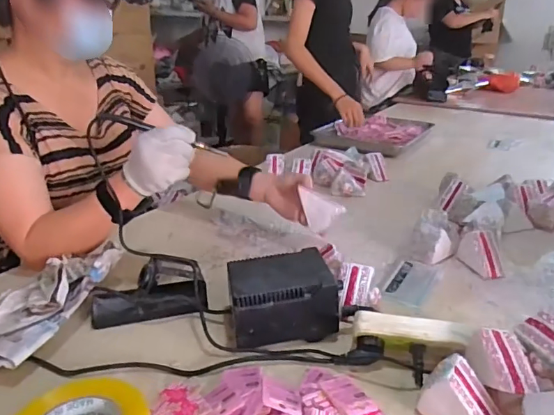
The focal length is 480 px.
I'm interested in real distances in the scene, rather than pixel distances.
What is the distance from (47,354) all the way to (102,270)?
0.15 m

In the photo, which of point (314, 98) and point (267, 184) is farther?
point (314, 98)

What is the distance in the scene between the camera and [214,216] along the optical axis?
3.643 ft

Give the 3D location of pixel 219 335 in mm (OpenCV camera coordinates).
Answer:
(-81, 182, 684)

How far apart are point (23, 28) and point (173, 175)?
1.409ft

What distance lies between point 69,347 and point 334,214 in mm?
466

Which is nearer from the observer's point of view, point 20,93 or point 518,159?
point 20,93

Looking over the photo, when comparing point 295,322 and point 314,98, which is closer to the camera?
point 295,322

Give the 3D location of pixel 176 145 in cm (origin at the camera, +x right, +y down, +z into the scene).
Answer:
(-15.9, -9.9, 76.5)

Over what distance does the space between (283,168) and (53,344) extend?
2.687 feet

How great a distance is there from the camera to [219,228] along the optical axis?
3.433 feet

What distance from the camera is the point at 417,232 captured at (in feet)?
2.98

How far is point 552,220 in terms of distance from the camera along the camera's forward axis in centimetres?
104.9

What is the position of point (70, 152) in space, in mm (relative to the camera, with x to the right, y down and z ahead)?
(-403, -108, 950)

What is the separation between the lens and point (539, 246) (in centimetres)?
98.4

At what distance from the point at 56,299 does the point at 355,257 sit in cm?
51.5

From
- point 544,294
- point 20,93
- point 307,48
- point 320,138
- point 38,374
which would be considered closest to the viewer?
point 38,374

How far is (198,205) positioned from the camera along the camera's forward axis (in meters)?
1.14

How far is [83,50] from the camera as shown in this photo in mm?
938

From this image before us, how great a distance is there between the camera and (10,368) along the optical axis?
59.9 centimetres

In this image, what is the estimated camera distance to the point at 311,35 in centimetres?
200.1

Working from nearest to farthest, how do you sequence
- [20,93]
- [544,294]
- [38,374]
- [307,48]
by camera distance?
[38,374]
[544,294]
[20,93]
[307,48]

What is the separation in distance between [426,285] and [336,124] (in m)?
1.18
